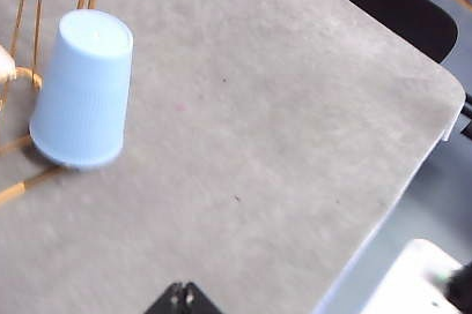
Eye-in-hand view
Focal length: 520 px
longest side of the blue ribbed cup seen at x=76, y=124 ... 5.2 inches
